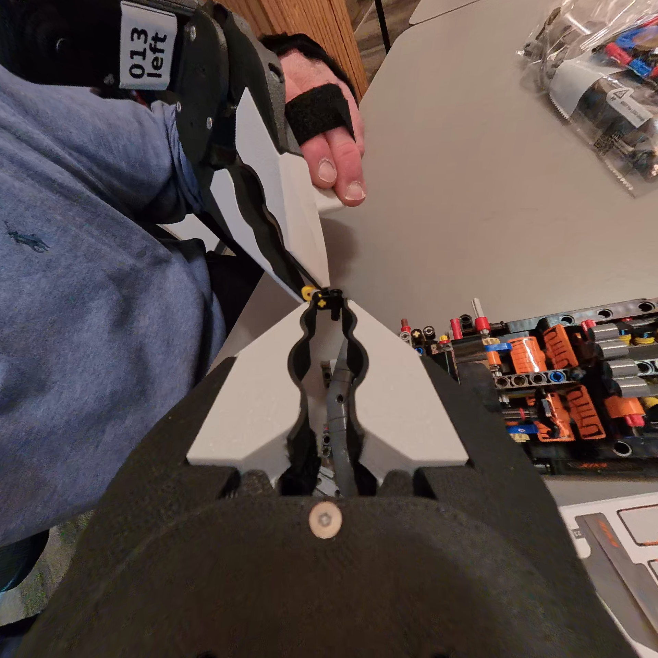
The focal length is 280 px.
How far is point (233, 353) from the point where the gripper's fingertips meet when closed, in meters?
0.189

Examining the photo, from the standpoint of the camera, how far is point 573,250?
190mm

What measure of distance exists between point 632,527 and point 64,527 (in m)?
2.170

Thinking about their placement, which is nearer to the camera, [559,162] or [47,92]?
[559,162]

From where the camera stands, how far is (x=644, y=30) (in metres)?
0.198

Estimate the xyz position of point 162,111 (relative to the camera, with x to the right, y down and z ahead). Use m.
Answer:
(-0.204, -0.267, 0.338)

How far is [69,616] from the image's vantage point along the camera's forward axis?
0.042 metres

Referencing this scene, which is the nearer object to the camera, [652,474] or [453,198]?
[652,474]

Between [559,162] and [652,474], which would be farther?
[559,162]

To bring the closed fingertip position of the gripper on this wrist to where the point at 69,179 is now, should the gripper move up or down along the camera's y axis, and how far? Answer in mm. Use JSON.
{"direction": "up", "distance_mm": 123}

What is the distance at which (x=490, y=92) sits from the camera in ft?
0.944

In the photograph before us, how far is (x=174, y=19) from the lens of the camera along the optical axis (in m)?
0.143

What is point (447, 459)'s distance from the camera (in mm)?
64

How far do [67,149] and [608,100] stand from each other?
0.458m

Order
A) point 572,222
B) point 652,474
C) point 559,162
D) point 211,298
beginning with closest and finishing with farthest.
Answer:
point 652,474 < point 572,222 < point 559,162 < point 211,298

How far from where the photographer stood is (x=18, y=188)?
8.96 inches

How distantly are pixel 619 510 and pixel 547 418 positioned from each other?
0.184 ft

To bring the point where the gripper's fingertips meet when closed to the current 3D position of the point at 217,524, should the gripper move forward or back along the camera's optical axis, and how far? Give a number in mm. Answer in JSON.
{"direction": "back", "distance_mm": 104}

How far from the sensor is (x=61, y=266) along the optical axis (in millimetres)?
245

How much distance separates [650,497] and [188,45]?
0.327m

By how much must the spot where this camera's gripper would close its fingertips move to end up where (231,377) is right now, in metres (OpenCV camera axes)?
(-0.031, 0.030, -0.067)

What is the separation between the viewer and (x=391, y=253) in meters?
0.261

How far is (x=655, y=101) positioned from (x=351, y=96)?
8.10 inches

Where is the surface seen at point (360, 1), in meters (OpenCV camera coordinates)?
(0.287, -2.991, 2.524)

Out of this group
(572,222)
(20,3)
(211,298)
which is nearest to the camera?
(20,3)

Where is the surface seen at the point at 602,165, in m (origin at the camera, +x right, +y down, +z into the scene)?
(0.203, -0.121, 0.205)

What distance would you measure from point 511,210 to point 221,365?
0.251m
